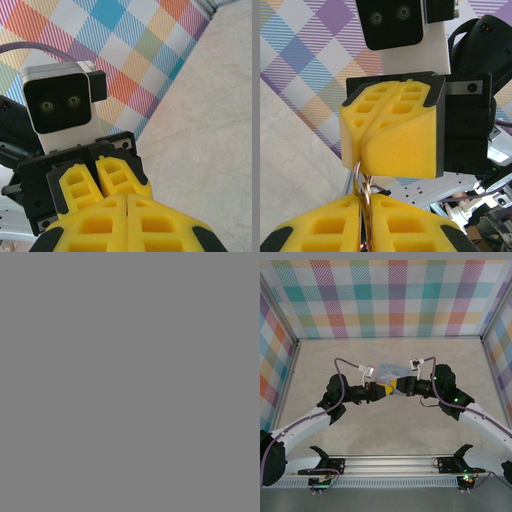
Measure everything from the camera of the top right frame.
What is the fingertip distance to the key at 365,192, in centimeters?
roughly 1.3 centimeters
